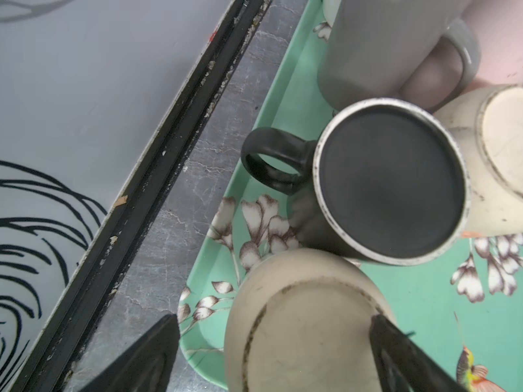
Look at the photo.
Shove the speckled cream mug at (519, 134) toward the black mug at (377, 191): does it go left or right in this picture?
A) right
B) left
B
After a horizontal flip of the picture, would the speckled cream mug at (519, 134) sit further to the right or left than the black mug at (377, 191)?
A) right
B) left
B
